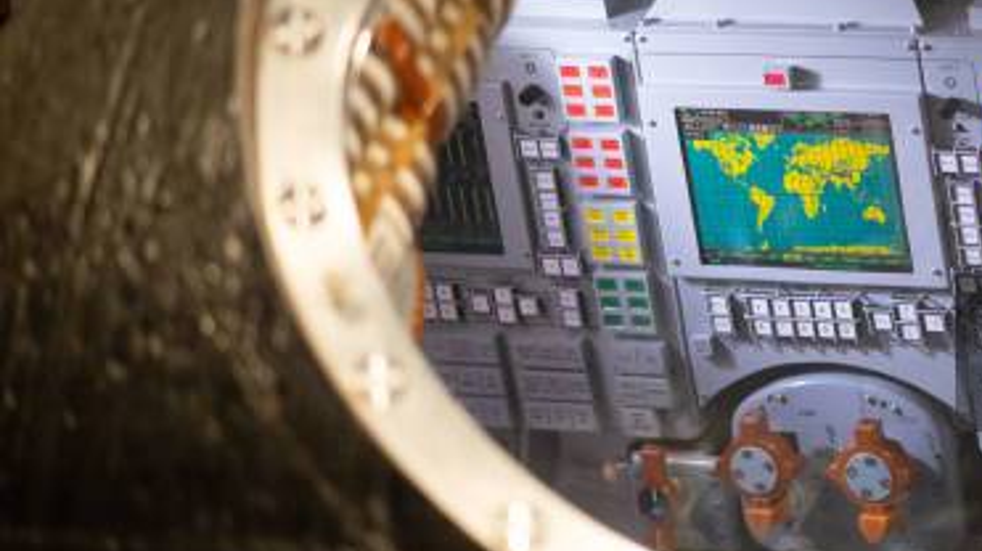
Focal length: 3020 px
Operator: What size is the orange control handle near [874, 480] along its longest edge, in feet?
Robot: around 0.4 feet
